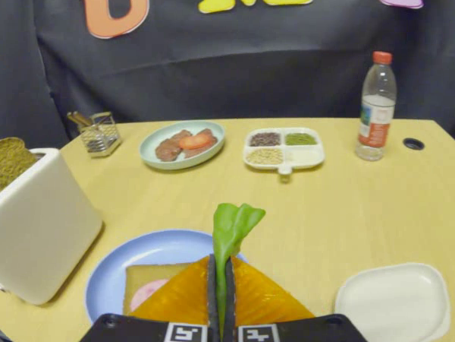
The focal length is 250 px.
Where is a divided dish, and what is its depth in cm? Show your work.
Pixel: (283, 149)
Edge pixels: (242, 153), (324, 149)
Size in the image = √((324 − 242)² + (153 − 149)²) = 82 px
True size ≈ 16.8 cm
Depth = focal length × true size ÷ size in the image = 250 × 16.8 ÷ 82 = 51.2 cm
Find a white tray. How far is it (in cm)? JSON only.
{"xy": [396, 307], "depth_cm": 16.1}
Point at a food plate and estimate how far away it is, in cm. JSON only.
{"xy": [183, 143], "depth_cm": 55.4}
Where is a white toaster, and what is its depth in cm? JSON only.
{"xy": [31, 230], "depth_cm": 19.8}
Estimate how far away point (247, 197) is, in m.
0.395
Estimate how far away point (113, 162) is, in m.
0.559
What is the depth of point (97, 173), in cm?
51.2
